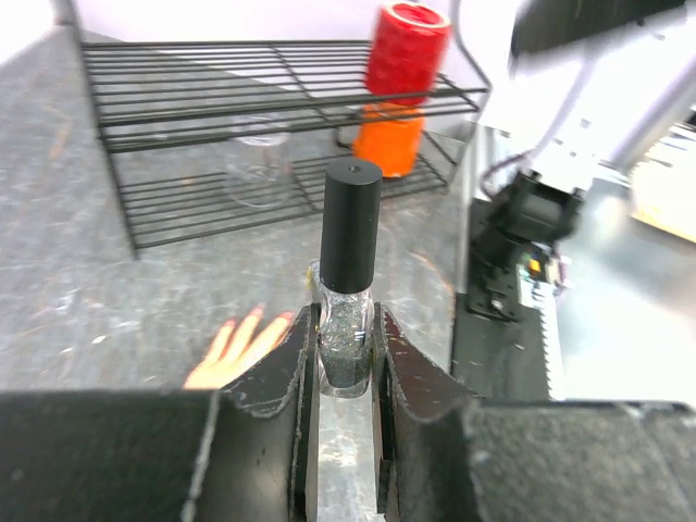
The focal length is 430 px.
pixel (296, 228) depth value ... 0.542 m
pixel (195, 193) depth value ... 0.541 m
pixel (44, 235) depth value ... 0.466 m
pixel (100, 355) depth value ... 0.402 m
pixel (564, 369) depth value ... 0.493 m
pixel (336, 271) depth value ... 0.115 m
